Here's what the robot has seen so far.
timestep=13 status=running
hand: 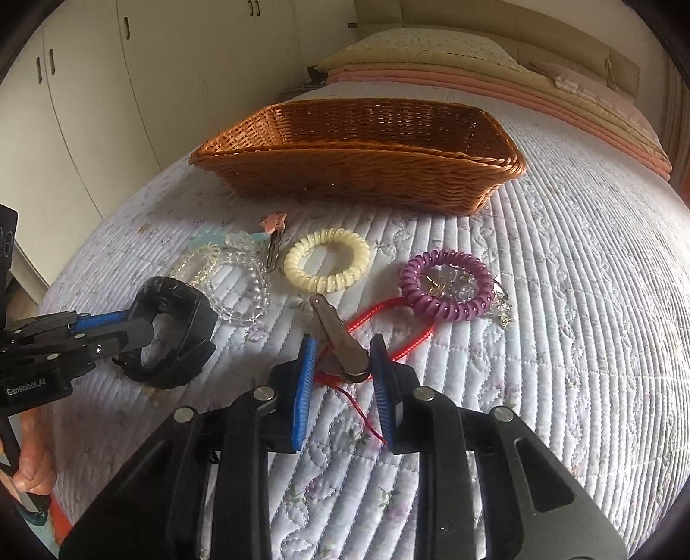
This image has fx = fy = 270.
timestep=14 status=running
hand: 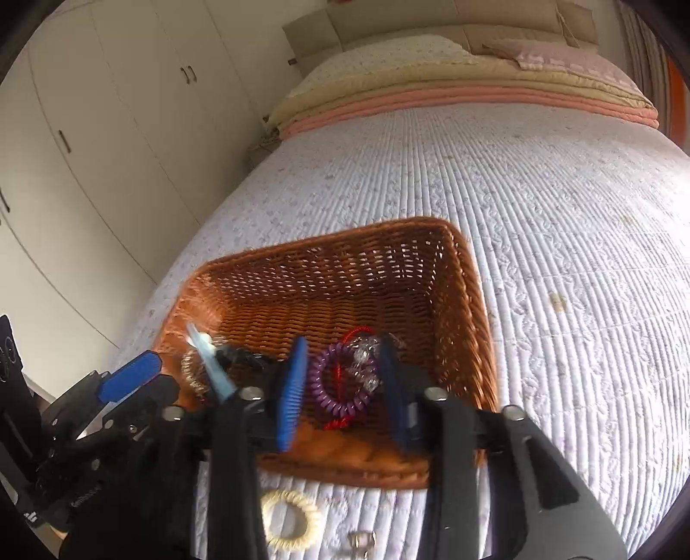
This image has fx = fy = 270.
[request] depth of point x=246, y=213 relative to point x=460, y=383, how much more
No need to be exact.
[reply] 0.36m
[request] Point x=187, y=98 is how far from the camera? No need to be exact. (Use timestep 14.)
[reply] 1.03m
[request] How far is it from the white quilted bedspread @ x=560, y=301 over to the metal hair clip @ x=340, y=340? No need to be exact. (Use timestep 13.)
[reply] 0.15m
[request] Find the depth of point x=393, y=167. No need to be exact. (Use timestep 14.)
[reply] 0.44m
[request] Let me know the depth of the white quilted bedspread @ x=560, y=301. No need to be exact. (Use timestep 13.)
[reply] 0.14m
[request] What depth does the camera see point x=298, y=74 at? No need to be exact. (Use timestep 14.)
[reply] 1.32m
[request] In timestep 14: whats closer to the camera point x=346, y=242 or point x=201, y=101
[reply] point x=346, y=242
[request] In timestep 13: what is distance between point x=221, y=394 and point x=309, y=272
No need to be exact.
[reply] 0.09m
